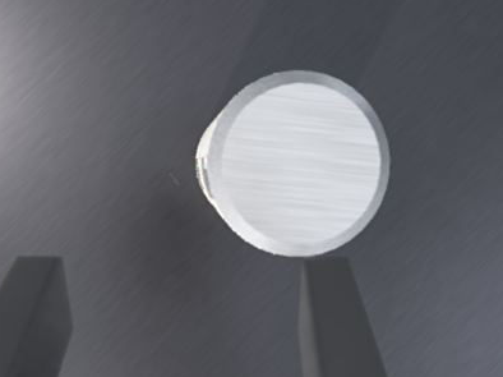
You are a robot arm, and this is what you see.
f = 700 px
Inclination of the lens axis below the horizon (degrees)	84
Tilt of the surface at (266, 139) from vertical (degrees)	90
